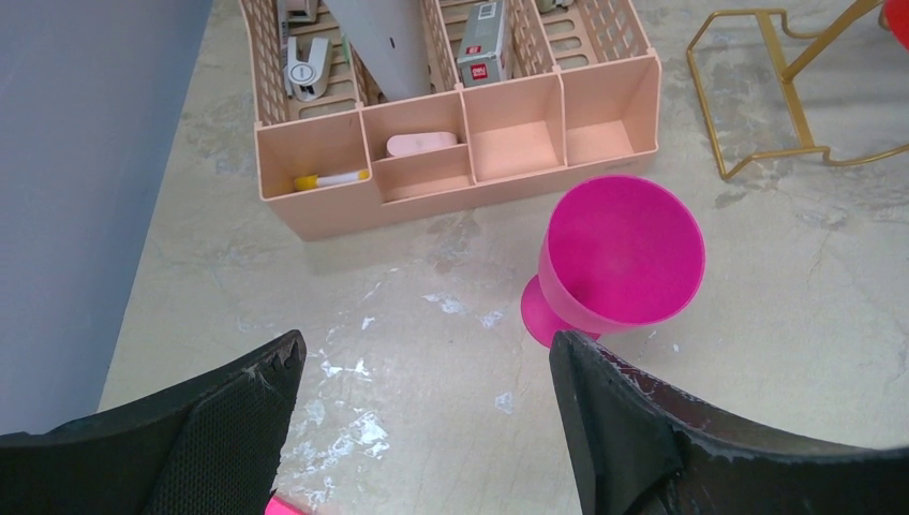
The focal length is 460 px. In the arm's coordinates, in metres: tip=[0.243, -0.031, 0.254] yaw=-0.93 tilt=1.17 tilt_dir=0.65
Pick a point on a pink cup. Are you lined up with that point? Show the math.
Pink cup: pixel (623, 252)
Spot straight below the gripper: (458, 392)
Gap right in the image ≈ 0.111 m
Gap up in the image ≈ 0.081 m
Image right, in the arm's axes = (cos(yaw), sin(yaw)) = (cos(-0.93), sin(-0.93)) = (0.598, -0.802)
Image up, in the arm's axes = (-sin(yaw), cos(yaw)) = (0.802, 0.598)
Move = gap right * image right + gap up * image up = 0.111 * (0.598, -0.802) + 0.081 * (0.802, 0.598) = (0.131, -0.041) m
Target = tip + move = (0.243, -0.031) + (0.131, -0.041) = (0.374, -0.072) m
Length of the move = sqrt(0.131^2 + (-0.041)^2) = 0.137 m
Lined up (within 0.02 m)? 0.137 >= 0.02, so no
